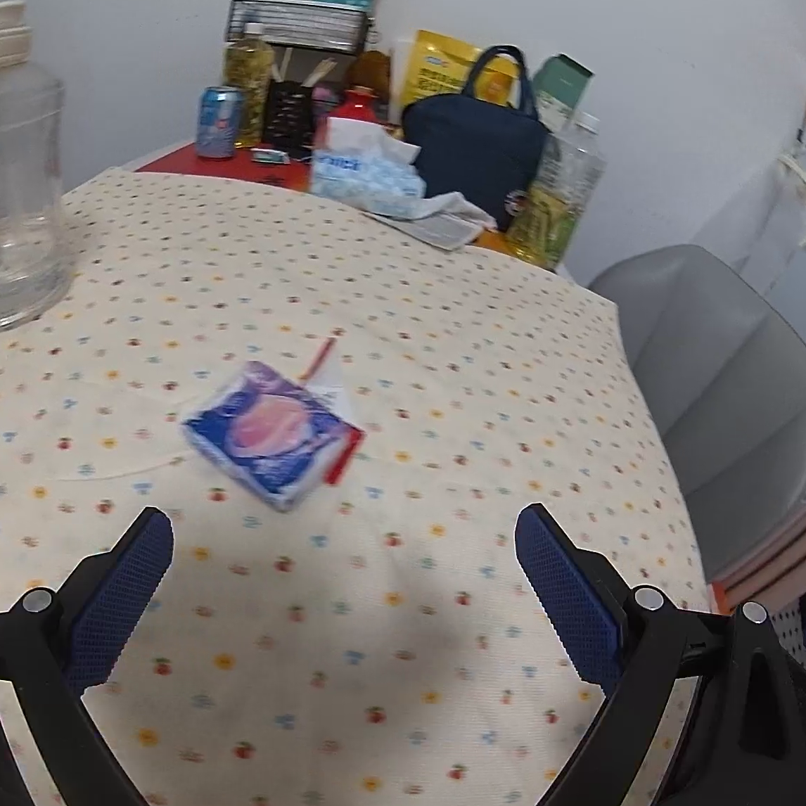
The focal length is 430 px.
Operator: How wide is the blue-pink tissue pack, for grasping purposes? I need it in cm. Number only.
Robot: 7.7
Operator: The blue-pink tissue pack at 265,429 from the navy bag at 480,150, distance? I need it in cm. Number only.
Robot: 53.3
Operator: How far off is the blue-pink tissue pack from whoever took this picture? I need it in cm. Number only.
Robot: 20.3
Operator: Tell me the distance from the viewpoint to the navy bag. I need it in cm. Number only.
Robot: 52.3
